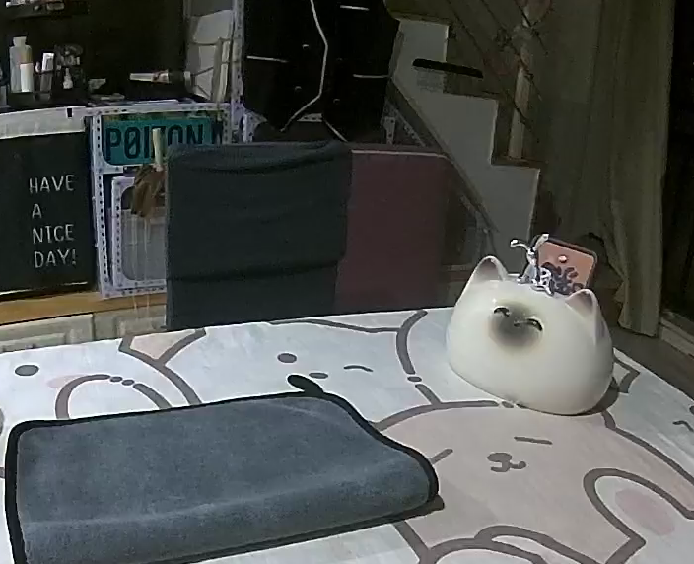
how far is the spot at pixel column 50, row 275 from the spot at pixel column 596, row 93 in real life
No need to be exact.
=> 8 feet.
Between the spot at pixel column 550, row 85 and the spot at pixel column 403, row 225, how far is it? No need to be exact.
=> 4 feet.
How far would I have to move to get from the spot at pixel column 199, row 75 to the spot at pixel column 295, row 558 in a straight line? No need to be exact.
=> 7 feet.
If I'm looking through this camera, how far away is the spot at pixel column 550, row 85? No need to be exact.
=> 10 feet.
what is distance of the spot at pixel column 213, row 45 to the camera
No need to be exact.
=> 8 feet.
